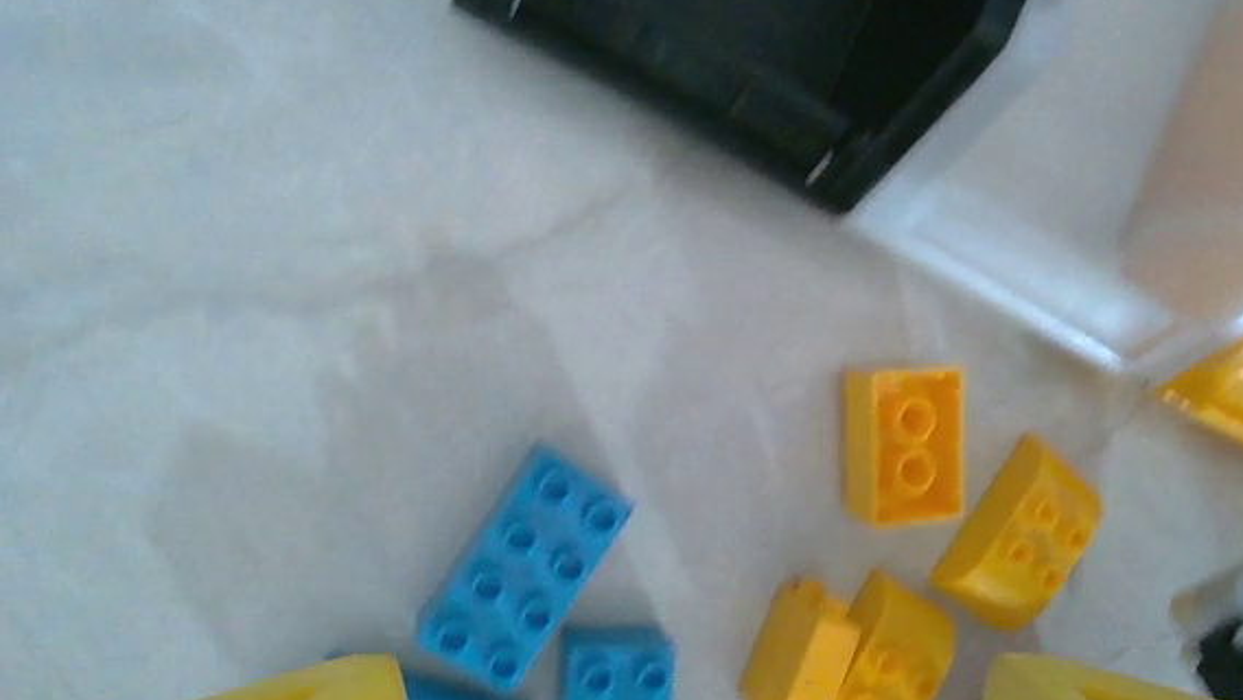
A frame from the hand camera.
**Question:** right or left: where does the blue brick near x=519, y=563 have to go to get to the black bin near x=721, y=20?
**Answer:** right

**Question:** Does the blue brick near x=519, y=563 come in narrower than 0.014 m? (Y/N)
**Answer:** N

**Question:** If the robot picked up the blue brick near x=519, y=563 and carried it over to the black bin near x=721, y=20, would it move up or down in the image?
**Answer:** up

